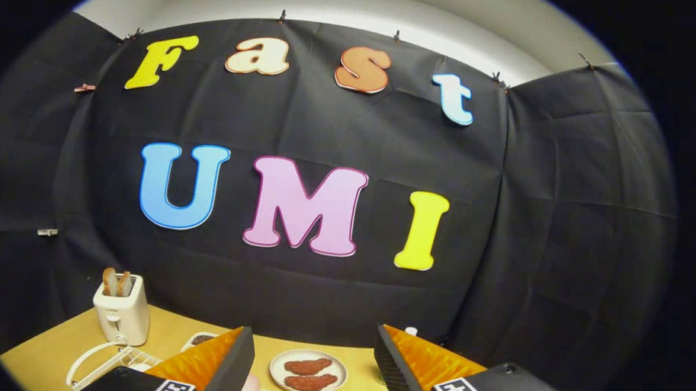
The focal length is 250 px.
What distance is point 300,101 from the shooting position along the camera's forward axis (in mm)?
767

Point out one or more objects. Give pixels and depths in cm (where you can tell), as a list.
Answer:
- wooden table (53, 358)
- white toaster (122, 310): 33.5 cm
- small dish (201, 339)

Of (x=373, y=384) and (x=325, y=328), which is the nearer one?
(x=373, y=384)

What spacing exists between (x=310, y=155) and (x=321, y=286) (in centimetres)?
47.4

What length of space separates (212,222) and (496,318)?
3.689 ft

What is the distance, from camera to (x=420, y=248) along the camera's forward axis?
0.829 meters

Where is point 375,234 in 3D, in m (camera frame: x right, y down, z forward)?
(0.090, 0.141, 0.792)

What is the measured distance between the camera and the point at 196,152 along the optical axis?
0.689 metres

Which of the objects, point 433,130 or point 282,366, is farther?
point 433,130

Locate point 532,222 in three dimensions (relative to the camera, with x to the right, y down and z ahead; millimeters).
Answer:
(730, 88, 778)

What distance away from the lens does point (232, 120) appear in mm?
721

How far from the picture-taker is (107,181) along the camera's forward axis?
1.979 feet

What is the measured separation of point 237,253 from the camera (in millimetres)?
697

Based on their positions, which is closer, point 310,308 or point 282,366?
point 282,366

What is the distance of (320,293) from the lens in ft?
2.427

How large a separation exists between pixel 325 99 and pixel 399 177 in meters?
0.384

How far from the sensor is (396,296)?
79.7 cm

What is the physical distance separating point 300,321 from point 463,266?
0.654m
